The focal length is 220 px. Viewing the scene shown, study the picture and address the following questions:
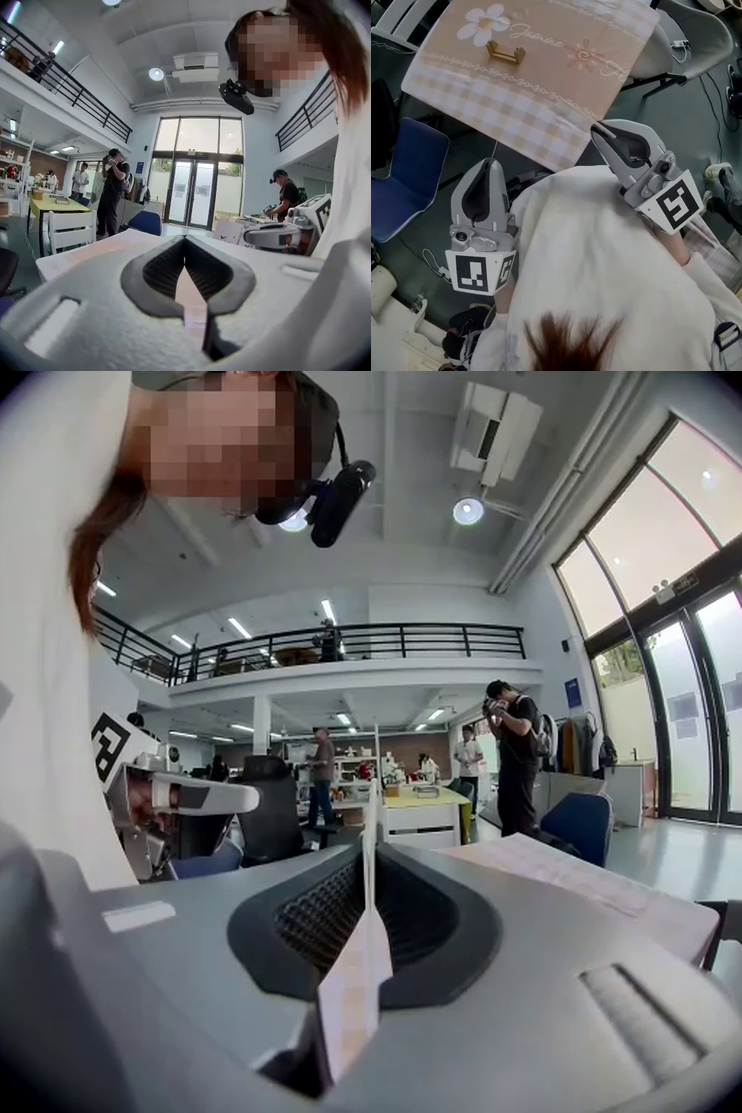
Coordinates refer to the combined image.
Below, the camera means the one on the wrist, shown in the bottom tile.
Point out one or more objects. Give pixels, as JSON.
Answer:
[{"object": "card", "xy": [355, 982]}]

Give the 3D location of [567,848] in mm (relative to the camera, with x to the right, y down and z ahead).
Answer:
(835, 460, 694)

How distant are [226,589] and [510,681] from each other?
22.169ft

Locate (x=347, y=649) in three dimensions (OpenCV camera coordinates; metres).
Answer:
(-0.504, -1.925, 4.366)

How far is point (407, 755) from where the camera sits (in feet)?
25.39

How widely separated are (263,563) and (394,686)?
14.888 ft

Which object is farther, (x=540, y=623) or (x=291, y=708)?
(x=291, y=708)

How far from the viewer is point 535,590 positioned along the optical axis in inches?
127.63

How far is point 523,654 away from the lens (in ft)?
12.82

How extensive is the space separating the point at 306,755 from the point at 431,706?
364.7 cm

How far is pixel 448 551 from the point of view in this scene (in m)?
4.04

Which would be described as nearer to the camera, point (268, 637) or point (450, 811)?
point (450, 811)

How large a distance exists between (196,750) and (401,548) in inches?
346.97

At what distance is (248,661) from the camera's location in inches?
171.70

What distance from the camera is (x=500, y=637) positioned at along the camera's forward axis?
13.048 feet

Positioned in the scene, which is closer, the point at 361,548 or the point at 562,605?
the point at 562,605

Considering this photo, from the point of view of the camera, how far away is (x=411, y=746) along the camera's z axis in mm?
7763

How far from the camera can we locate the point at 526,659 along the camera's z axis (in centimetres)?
358.8
